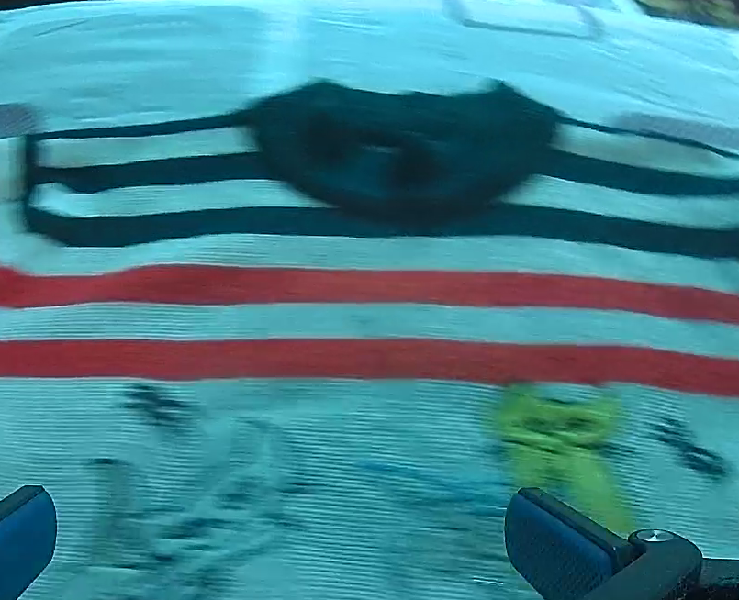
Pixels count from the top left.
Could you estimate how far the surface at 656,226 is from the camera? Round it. 30 centimeters.
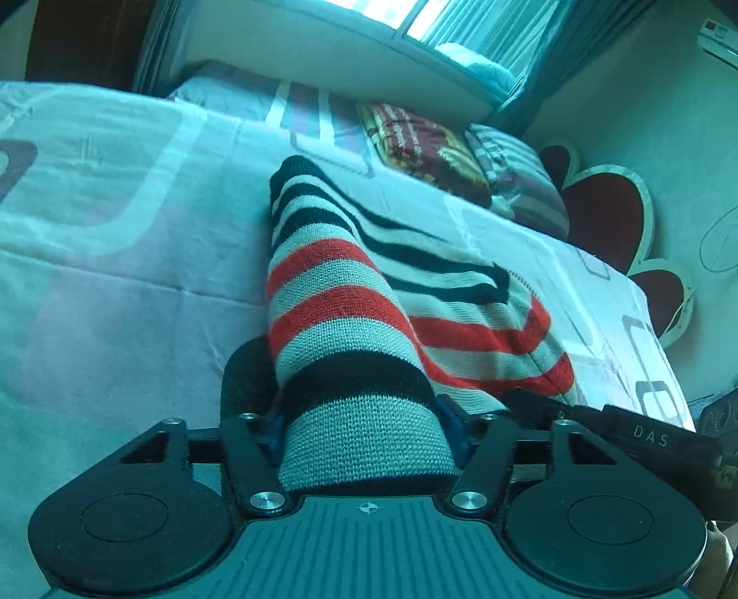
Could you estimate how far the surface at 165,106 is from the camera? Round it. 26 centimeters.
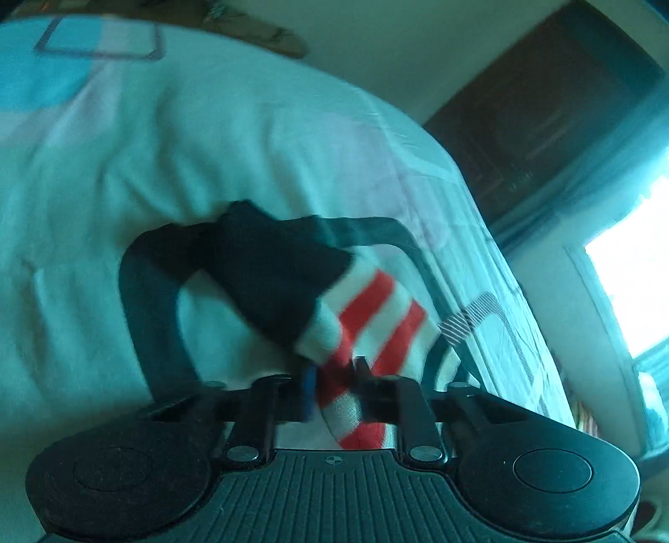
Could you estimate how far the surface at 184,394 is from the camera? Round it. 8 centimeters.
